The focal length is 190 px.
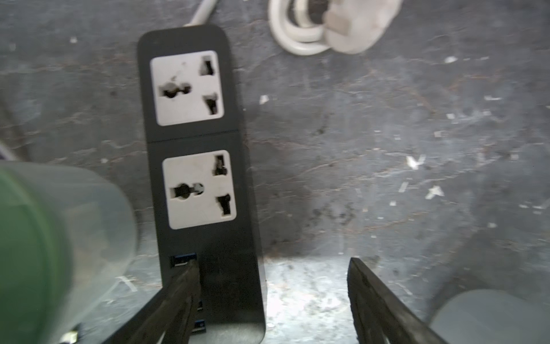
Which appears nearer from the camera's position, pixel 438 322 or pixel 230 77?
pixel 230 77

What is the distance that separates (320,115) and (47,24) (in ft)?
0.615

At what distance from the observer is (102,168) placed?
123 millimetres

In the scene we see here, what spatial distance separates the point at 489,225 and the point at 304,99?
5.98 inches

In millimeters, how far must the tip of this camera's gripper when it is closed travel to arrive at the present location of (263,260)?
32

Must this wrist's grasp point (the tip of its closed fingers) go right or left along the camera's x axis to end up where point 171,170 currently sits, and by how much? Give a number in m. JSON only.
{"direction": "left", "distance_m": 0.051}

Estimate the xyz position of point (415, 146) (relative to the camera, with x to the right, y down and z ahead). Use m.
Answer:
(0.097, -0.012, 0.132)

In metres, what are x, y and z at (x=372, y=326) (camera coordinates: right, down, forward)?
(0.040, 0.062, 0.078)

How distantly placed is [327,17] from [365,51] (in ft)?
0.136

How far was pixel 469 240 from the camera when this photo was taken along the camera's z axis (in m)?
0.132

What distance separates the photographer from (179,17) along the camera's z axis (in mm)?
129

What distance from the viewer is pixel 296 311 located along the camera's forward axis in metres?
0.125

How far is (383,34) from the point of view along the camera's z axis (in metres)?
0.134

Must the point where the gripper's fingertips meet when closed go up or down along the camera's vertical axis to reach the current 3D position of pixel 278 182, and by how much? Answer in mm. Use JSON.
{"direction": "up", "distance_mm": 39}

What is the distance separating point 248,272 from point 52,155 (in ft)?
0.466

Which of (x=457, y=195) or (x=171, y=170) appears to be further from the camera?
(x=457, y=195)

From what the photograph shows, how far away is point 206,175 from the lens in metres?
0.096

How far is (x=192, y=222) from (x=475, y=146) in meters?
0.189

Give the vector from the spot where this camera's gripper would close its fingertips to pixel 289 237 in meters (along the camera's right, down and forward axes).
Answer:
(0.010, -0.005, 0.031)

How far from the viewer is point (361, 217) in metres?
0.129

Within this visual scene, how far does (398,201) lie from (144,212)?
16.8cm

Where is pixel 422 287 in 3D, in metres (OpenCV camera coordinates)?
(0.100, 0.078, 0.129)

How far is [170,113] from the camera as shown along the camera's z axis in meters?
0.097

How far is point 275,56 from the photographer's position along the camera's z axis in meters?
0.131

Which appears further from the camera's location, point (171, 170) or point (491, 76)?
point (491, 76)
